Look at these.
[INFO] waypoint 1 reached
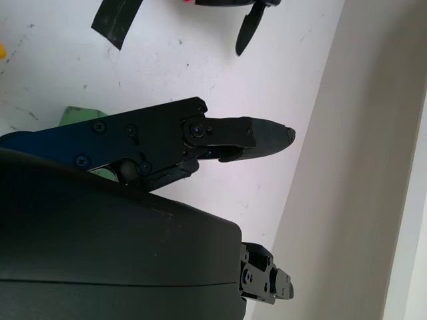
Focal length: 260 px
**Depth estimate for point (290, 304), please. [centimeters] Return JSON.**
{"estimate_cm": 61.1}

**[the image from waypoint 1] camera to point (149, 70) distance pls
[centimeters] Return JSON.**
{"estimate_cm": 25.4}

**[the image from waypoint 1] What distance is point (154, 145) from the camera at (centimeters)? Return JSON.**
{"estimate_cm": 8.4}

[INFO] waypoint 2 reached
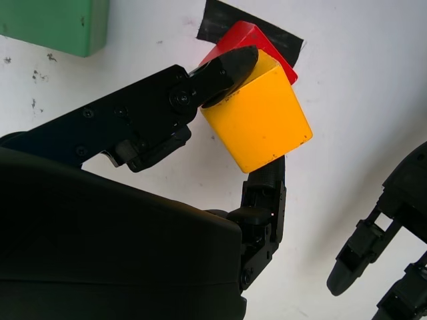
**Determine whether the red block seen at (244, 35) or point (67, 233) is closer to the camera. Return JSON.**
{"estimate": "point (67, 233)"}

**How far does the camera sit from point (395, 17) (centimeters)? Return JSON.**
{"estimate_cm": 21.8}

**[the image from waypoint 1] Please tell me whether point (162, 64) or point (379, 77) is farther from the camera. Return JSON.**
{"estimate": "point (379, 77)"}

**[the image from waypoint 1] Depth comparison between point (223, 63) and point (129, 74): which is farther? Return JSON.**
{"estimate": "point (223, 63)"}

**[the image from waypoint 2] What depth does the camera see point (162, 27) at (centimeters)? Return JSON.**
{"estimate_cm": 19.5}

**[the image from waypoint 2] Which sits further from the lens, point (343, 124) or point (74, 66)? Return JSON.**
{"estimate": "point (343, 124)"}

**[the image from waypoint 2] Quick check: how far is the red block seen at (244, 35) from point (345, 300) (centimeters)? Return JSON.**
{"estimate_cm": 50.5}

